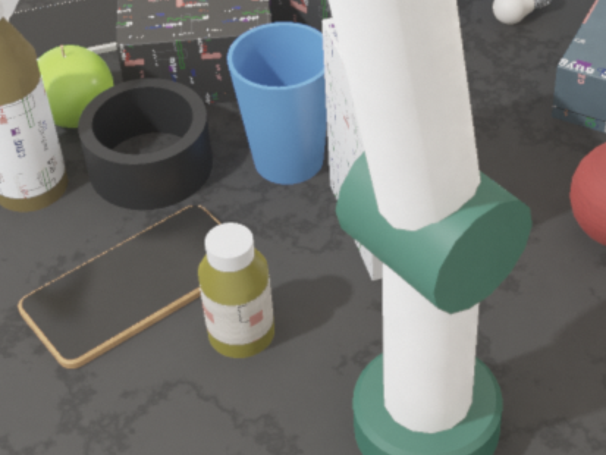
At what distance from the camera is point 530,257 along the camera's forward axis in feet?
3.02

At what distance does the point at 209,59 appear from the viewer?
102.0cm

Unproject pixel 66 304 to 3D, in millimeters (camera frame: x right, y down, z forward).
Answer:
(-164, 53, 903)

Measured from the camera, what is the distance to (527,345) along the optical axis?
867mm

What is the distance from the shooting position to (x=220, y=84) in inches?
40.91

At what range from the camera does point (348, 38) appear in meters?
0.55

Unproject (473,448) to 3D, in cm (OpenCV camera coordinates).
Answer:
(10.3, 13.3, 77.6)

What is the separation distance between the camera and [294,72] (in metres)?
0.98

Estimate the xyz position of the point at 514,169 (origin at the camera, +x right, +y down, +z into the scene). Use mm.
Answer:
(162, -44, 983)

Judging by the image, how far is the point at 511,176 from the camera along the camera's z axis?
97.8 cm

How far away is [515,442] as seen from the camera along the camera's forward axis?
0.81 m

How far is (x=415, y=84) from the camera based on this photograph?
22.17 inches
